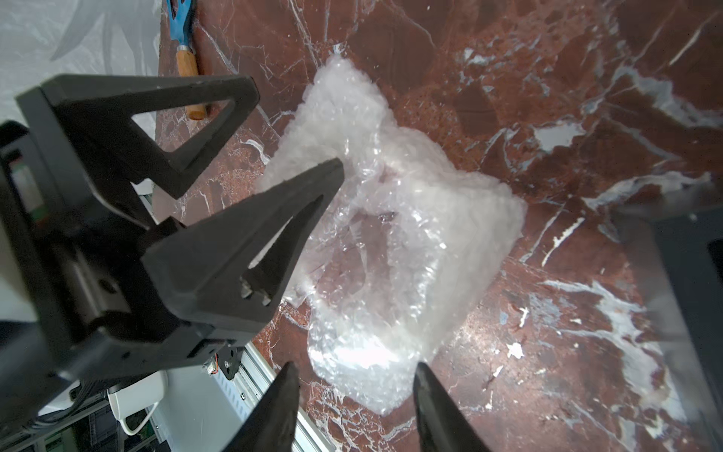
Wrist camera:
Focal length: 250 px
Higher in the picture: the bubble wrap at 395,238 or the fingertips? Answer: the bubble wrap at 395,238
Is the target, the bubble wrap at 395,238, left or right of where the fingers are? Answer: right
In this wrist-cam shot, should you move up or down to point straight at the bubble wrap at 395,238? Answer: up
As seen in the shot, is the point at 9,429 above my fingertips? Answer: no
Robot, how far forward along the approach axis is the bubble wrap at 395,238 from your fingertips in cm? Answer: roughly 3.3cm
